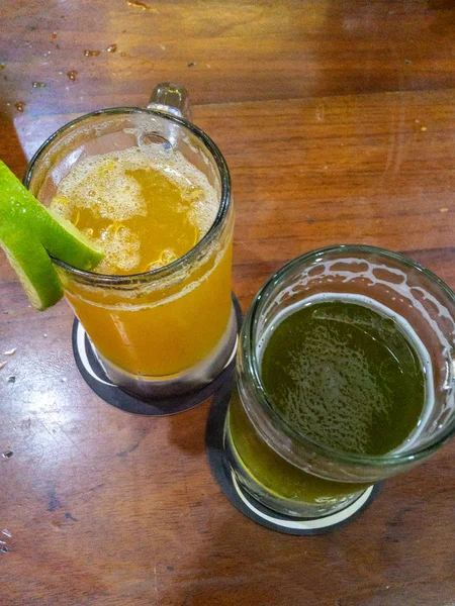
Between the glass rim at pixel x=180, y=260 and the clear glass handle, the nearer to the camera turns out to be the glass rim.
The glass mug with orange drink has a depth from the camera of 36.8 cm.
The segment joining the glass mug with orange drink at pixel x=146, y=241 and the glass rim at pixel x=180, y=260 has a length of 4.3 cm.
Going straight from the black coaster at pixel x=250, y=501 to the clear glass handle at pixel x=171, y=99 covers 19.5 cm.
The actual distance between pixel x=324, y=303 and pixel x=127, y=44 is close to 26.1 cm.
The black coaster at pixel x=250, y=501 sits 38.9 cm from the camera.
In the comparison between pixel x=324, y=303 and pixel x=127, y=44, the closer to the camera is pixel x=324, y=303.
